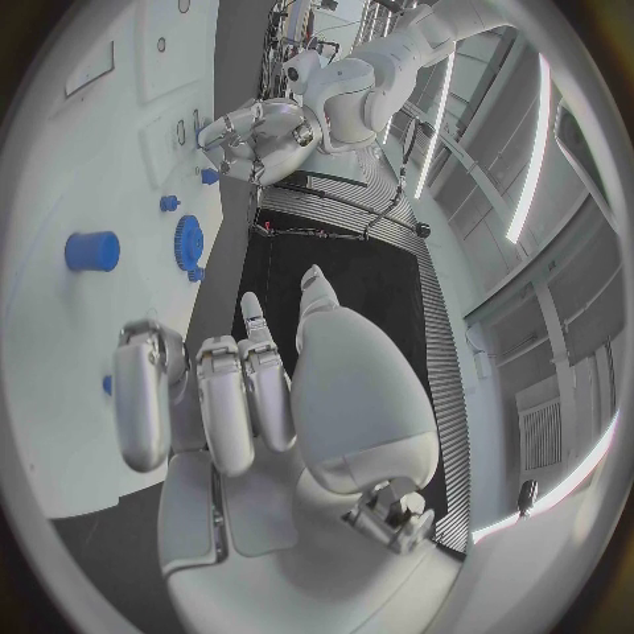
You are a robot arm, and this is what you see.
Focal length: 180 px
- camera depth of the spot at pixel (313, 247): 1.06 metres
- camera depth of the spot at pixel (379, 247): 1.21 metres
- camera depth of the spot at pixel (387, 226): 1.43 metres
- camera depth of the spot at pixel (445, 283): 1.65 metres
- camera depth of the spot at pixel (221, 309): 0.43 metres
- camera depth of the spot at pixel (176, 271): 0.19 metres
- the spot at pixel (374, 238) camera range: 1.22 metres
